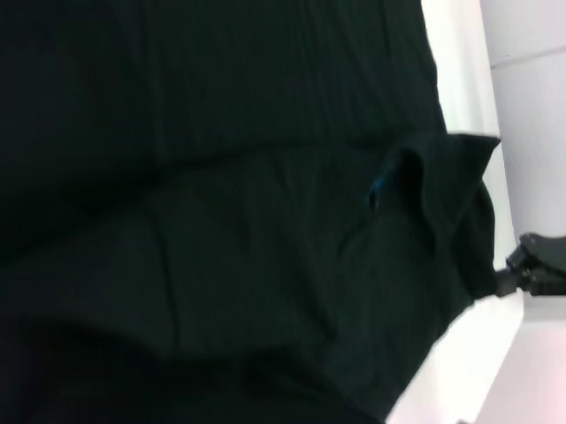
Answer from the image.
true distance the spot at (260, 49) to the spot at (523, 160) = 677mm
the spot at (447, 34) depth from viewpoint = 616mm
estimated 3D distance, the spot at (484, 14) to the spot at (447, 34) = 259mm
the spot at (260, 49) depth from viewpoint = 281mm
